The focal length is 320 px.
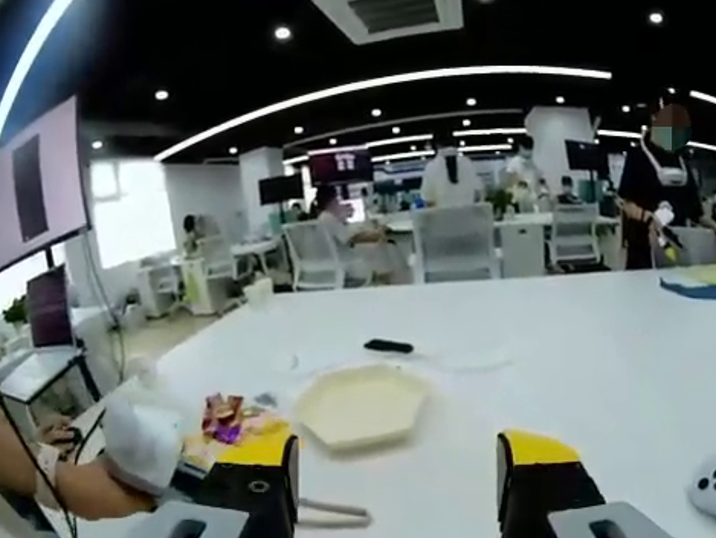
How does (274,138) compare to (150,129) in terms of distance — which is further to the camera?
(274,138)

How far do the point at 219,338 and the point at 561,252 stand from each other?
275.2 cm

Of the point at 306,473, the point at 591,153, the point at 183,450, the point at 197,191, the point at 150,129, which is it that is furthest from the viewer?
the point at 197,191

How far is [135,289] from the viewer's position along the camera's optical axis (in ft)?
13.901

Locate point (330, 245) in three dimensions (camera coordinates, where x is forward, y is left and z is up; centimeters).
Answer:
(228.2, 19.5, 16.7)

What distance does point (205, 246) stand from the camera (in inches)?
145.39

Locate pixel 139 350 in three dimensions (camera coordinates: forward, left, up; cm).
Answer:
(300.9, 254.0, -87.5)

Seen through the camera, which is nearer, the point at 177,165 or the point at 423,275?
the point at 423,275

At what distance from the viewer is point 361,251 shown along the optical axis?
2521 millimetres

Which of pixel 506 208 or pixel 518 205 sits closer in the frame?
pixel 506 208

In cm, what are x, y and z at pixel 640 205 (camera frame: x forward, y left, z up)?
(92.1, -112.8, 28.3)

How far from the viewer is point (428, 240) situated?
1.802 metres

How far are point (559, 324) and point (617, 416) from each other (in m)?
0.354

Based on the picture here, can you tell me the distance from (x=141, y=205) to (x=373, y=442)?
5.655 metres

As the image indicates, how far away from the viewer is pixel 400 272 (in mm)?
2778

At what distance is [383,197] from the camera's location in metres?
4.685

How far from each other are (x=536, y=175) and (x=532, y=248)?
164.6cm

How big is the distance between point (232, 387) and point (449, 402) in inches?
17.47

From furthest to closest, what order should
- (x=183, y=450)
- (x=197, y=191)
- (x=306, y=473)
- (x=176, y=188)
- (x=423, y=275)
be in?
1. (x=197, y=191)
2. (x=176, y=188)
3. (x=423, y=275)
4. (x=183, y=450)
5. (x=306, y=473)

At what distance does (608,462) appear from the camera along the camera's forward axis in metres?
0.251

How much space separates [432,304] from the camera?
0.934m

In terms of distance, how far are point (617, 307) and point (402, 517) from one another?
2.475 ft

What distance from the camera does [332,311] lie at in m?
1.023
